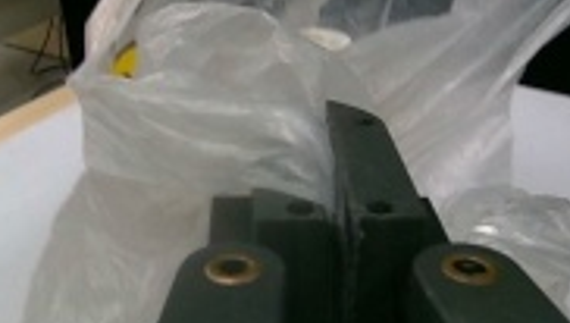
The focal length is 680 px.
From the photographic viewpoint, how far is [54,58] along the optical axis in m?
2.425

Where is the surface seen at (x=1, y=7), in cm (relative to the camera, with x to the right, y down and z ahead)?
(-83.9, -45.3, 193.7)

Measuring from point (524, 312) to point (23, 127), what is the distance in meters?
0.606

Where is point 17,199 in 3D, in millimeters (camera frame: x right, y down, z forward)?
(-199, 28, 496)

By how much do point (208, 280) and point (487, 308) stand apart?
27 mm

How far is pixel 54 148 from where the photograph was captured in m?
0.556

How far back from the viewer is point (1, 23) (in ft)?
6.400

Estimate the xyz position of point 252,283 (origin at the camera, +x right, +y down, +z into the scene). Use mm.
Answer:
(-4, 12, 71)

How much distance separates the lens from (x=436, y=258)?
0.075 meters

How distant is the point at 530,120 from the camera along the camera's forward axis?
60.0cm

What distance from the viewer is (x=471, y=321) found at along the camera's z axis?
0.211 feet

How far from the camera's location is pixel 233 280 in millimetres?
71

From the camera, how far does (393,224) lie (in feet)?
0.260

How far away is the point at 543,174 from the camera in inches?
20.78
